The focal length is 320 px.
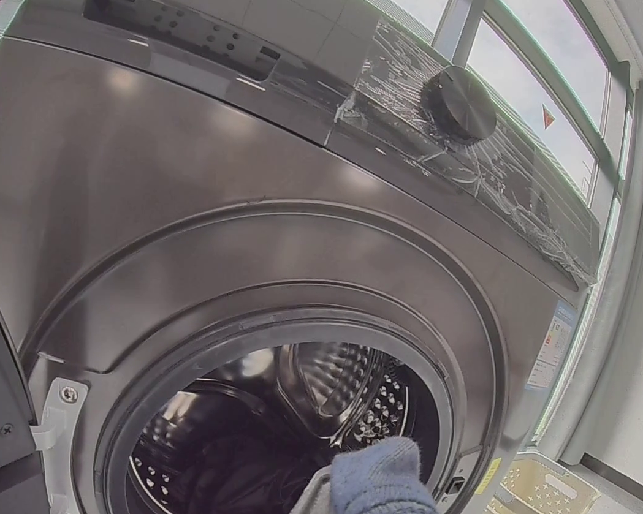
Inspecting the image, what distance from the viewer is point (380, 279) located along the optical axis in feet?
0.723

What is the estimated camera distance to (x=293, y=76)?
172mm

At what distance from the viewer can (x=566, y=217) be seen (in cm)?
28.1

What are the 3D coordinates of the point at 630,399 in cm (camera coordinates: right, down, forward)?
(198.5, 85.0, 135.6)

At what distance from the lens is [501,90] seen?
124.3 centimetres

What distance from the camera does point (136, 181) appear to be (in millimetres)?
158

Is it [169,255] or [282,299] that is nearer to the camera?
[169,255]

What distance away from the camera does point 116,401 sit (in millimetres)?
167

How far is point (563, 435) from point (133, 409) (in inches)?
90.20

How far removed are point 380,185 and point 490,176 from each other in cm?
9.7

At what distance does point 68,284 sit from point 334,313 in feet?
0.531

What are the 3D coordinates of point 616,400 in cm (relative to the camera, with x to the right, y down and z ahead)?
(192.6, 87.7, 142.2)

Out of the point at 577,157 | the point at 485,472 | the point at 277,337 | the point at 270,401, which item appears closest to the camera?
the point at 277,337

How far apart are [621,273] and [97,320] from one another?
239.5cm

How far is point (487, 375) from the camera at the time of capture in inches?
10.76

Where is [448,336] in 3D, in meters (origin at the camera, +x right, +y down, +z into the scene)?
(0.108, 0.066, 0.250)

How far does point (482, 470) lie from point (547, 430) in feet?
6.419

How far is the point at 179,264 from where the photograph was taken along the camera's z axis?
0.174 meters

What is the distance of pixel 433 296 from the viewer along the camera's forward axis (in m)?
0.237

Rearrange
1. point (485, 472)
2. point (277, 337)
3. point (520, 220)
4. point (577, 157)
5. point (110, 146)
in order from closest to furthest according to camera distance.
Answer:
point (110, 146) < point (277, 337) < point (520, 220) < point (485, 472) < point (577, 157)

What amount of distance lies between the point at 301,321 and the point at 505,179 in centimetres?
19.8

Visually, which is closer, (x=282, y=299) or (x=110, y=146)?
(x=110, y=146)

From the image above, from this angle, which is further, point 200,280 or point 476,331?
point 476,331
